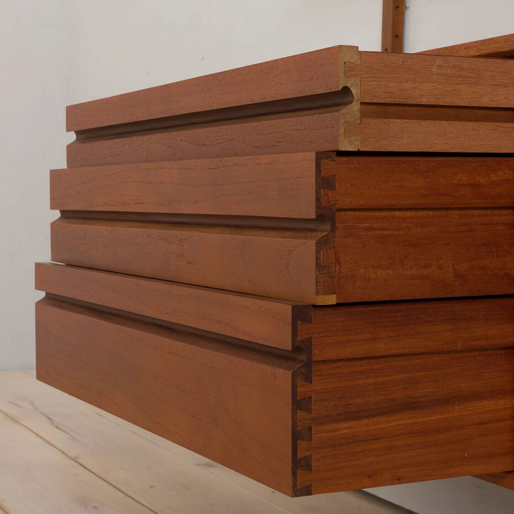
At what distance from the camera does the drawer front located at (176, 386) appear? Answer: The depth is 4.3 feet.
